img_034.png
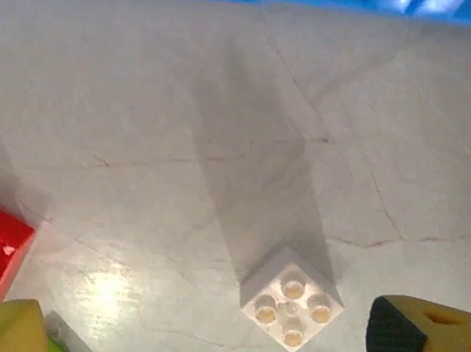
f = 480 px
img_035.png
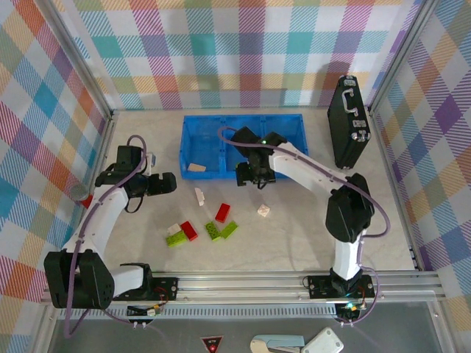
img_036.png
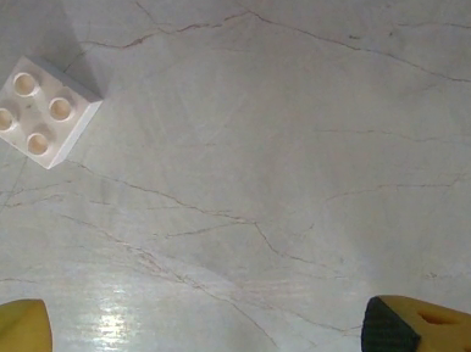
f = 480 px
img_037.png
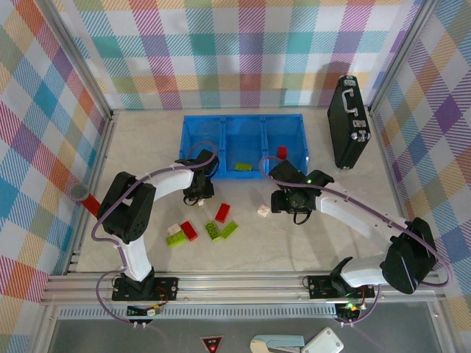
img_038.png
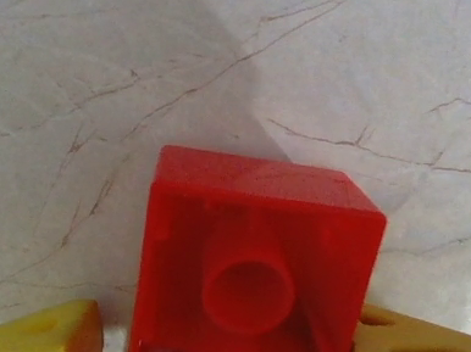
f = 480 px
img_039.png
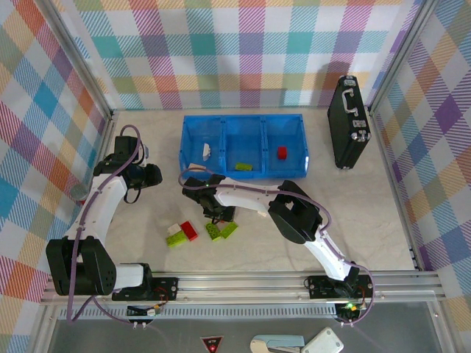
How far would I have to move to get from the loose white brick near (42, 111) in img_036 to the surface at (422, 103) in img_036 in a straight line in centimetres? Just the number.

14.9

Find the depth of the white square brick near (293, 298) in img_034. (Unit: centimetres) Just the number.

20.4

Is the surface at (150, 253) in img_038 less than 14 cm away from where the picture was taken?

Yes

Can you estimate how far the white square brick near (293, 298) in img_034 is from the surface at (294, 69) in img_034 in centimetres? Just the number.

9.6

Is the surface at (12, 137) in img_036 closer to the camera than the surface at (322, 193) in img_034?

Yes

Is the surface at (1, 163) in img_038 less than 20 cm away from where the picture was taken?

Yes

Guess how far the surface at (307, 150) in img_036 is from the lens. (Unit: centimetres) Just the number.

19.9

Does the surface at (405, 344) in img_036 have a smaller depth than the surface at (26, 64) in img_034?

Yes

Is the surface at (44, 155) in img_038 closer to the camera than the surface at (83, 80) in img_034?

Yes

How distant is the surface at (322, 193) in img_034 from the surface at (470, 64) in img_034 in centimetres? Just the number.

8.0

